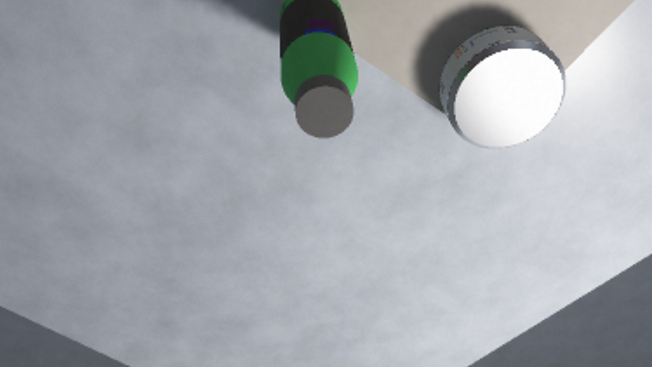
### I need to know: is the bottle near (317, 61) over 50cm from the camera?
no

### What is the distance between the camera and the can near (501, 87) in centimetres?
41.6

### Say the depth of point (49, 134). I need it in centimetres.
45.3

